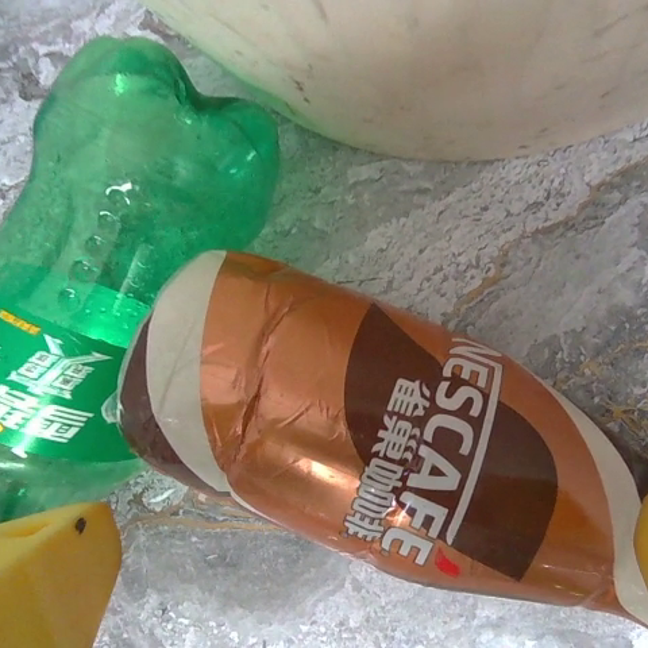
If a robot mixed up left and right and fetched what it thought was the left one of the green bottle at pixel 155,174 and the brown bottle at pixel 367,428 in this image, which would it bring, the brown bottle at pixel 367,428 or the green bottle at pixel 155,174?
The brown bottle

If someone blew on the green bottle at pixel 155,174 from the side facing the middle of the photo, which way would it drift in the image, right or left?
Left

